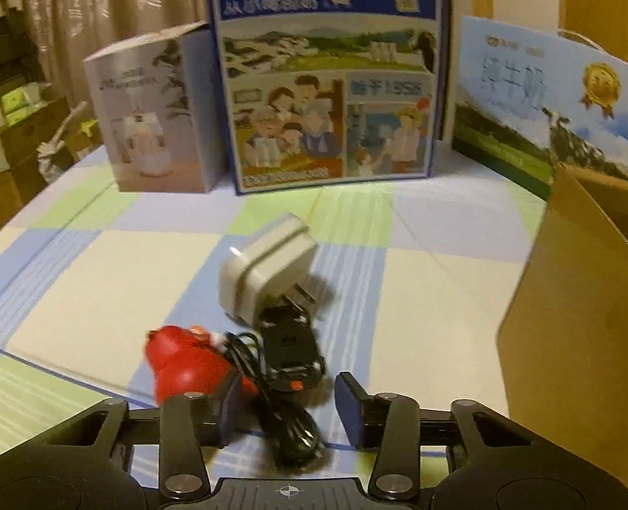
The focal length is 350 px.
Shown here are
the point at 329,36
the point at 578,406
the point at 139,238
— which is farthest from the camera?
the point at 139,238

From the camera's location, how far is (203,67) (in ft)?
1.061

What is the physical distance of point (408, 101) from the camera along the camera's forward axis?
0.345 meters

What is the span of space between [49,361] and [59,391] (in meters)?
0.035

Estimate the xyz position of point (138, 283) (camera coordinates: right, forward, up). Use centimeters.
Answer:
(-14.7, 27.7, -2.1)

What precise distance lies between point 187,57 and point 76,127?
0.891 meters

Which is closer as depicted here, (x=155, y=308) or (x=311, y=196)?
(x=155, y=308)

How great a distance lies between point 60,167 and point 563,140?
1193 mm

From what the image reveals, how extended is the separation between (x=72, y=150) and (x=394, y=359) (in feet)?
3.515

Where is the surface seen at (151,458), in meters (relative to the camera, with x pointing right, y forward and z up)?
(-0.089, 0.160, -0.111)

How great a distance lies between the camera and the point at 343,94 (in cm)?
33.1

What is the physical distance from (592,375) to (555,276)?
57 millimetres

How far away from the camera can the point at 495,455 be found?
59 mm

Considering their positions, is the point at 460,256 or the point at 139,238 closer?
the point at 460,256

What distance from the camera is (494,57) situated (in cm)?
36.1

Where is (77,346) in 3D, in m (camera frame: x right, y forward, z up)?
(-0.179, 0.222, -0.066)

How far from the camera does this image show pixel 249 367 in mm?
186

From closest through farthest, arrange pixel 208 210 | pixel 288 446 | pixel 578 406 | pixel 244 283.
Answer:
1. pixel 578 406
2. pixel 288 446
3. pixel 244 283
4. pixel 208 210

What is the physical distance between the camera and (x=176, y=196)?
39.0 centimetres

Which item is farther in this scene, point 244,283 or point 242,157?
point 242,157

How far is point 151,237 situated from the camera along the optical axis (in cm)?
32.9

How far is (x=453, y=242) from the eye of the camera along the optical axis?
31.0cm

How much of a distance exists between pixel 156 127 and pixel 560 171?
36.5cm
